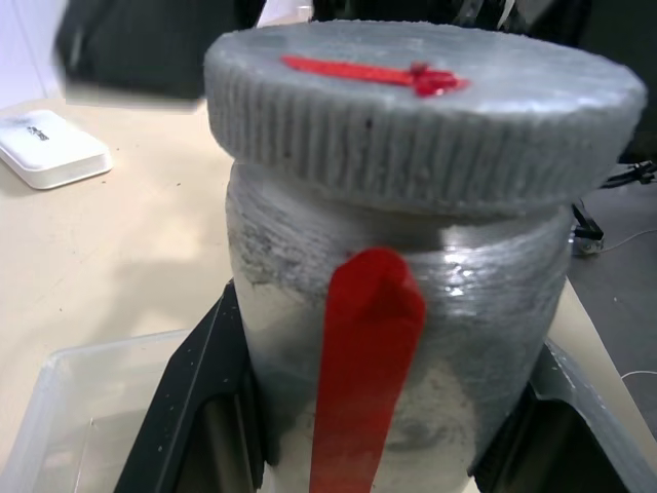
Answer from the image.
distance from camera to pixel (323, 461)	6 cm.
lens-to-pixel (43, 73) distance	55 cm.
pixel (121, 167) distance from viewpoint	40 cm.
camera depth of pixel (55, 251)	29 cm.
3D dist pixel (90, 233) to pixel (323, 461)	31 cm.
